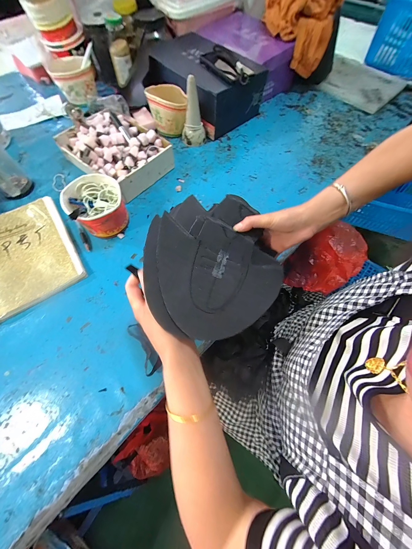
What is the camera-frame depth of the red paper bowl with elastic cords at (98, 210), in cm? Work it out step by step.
Edge pixels: (61, 206), (125, 206)
Actual span parallel to the image plane: about 14.3 cm
Span in pixels = 125 - 61 = 64 px
Focal length: about 200 px
Depth = focal length * actual span / span in pixels = 200 * 14.3 / 64 = 44.7 cm
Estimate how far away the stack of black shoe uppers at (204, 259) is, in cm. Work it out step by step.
Edge pixels: (226, 196), (225, 338)
Actual span parallel to the image plane: about 22.2 cm
Span in pixels = sqrt((226 - 225)^2 + (338 - 196)^2) = 142 px
Depth = focal length * actual span / span in pixels = 200 * 22.2 / 142 = 31.3 cm
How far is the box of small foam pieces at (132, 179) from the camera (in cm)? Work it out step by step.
Edge pixels: (55, 142), (173, 155)
Actual span parallel to the image plane: about 31.5 cm
Span in pixels = sqrt((173 - 55)^2 + (155 - 142)^2) = 119 px
Depth = focal length * actual span / span in pixels = 200 * 31.5 / 119 = 52.9 cm
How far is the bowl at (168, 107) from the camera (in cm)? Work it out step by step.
Edge pixels: (167, 83), (167, 137)
Actual span parallel to the image plane: about 15.4 cm
Span in pixels = 137 - 83 = 54 px
Depth = focal length * actual span / span in pixels = 200 * 15.4 / 54 = 57.0 cm
